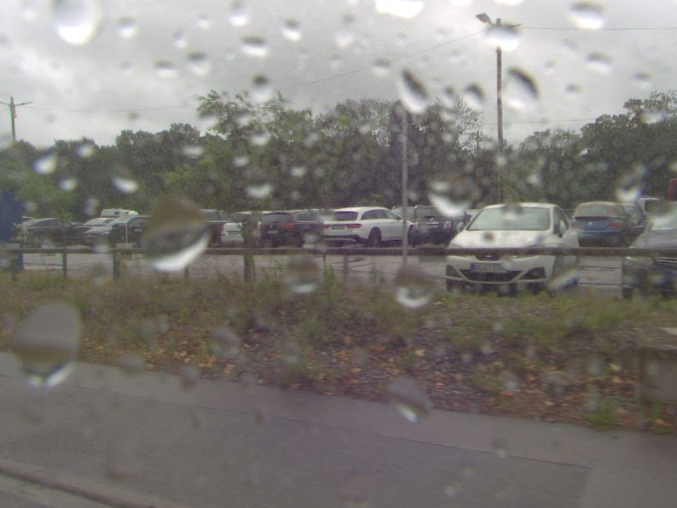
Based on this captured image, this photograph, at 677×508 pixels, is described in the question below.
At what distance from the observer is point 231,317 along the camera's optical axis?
7.36 m

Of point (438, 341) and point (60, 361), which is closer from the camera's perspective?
point (438, 341)

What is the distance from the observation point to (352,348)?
641cm

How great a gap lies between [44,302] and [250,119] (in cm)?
387

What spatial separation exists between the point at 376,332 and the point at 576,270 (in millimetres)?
6225

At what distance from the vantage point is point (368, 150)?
9.31 m

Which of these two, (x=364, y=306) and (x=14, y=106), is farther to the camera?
(x=14, y=106)

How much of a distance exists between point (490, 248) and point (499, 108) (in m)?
17.6

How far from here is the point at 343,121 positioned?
9029 mm

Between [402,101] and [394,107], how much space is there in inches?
5.1

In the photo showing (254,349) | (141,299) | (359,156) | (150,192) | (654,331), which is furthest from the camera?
(150,192)

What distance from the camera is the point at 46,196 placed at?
35.2 feet

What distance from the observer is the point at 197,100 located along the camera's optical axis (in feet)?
31.2

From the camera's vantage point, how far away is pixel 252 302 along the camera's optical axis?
24.4ft

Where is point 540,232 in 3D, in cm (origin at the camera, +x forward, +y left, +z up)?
(931, -301, 30)

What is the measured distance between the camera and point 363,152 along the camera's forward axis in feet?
29.5

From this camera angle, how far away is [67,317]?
26.3ft

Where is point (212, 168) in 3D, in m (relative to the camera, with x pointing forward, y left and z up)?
(8.75, 1.72, 1.14)

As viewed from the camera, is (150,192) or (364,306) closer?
(364,306)

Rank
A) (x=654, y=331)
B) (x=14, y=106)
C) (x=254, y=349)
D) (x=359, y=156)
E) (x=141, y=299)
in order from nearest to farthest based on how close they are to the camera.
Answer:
1. (x=654, y=331)
2. (x=254, y=349)
3. (x=141, y=299)
4. (x=359, y=156)
5. (x=14, y=106)

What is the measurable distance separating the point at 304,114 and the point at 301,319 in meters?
3.91

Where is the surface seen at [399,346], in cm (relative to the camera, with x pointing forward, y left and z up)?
(618, -60, -87)

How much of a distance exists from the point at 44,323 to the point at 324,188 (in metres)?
4.02
